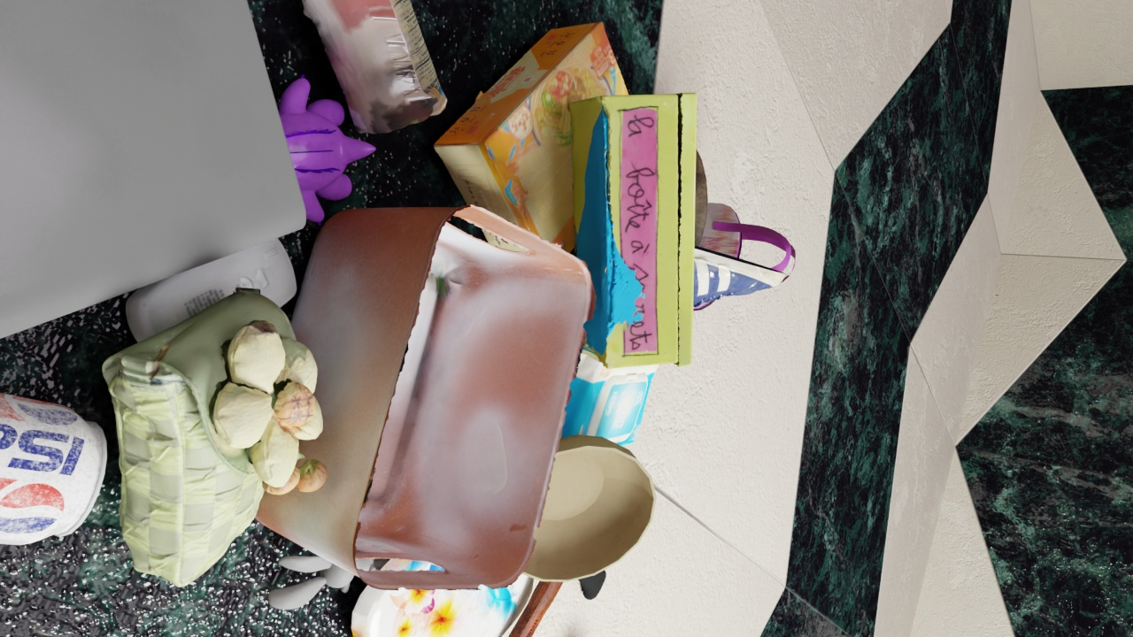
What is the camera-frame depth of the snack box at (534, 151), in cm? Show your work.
Edge pixels: (595, 23), (523, 228)
Actual size parallel to the image plane ~ 20.3 cm
Size in pixels = sqrt((595 - 523)**2 + (228 - 23)**2) = 217 px
Focal length ~ 810 px
Depth = focal length * actual size / size in pixels = 810 * 20.3 / 217 = 75.8 cm
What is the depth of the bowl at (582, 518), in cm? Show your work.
Edge pixels: (599, 437), (561, 581)
Actual size parallel to the image plane ~ 13.8 cm
Size in pixels = sqrt((599 - 561)**2 + (581 - 437)**2) = 149 px
Depth = focal length * actual size / size in pixels = 810 * 13.8 / 149 = 75.0 cm
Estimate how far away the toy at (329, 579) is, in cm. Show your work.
Edge pixels: (281, 566), (374, 566)
Actual size parallel to the image plane ~ 7.5 cm
Size in pixels = 374 - 281 = 93 px
Depth = focal length * actual size / size in pixels = 810 * 7.5 / 93 = 65.3 cm
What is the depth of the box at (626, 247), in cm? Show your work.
Edge pixels: (633, 95), (633, 366)
Actual size parallel to the image plane ~ 23.0 cm
Size in pixels = 366 - 95 = 271 px
Depth = focal length * actual size / size in pixels = 810 * 23.0 / 271 = 68.7 cm
